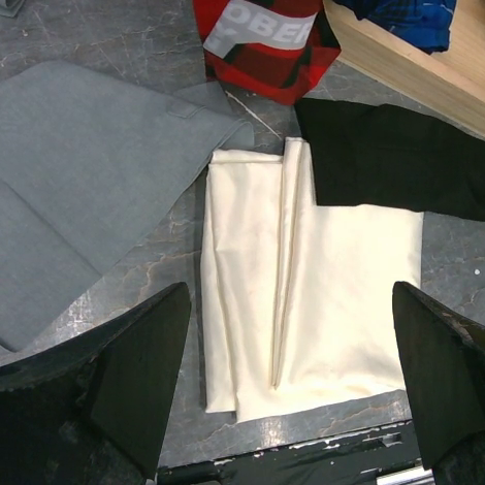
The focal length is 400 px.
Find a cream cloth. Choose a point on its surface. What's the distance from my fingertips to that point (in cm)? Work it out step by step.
Where the fingertips would meet: pixel (288, 288), depth ≈ 14.9 cm
Cream cloth: pixel (299, 273), depth ≈ 36.4 cm
Ahead = object depth - fingertip depth = 36.4 - 14.9 = 21.5 cm
Right of the fingertips ≈ 0.6 cm
Down from the fingertips ≈ 1.4 cm
Total distance = √(ahead² + right² + down²) = √(21.5² + 0.6² + 1.4²) = 21.6 cm
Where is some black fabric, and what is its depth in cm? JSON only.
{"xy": [386, 155], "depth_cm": 40.7}
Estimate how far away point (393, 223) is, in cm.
41.3
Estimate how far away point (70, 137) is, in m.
0.324
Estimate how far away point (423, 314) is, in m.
0.112
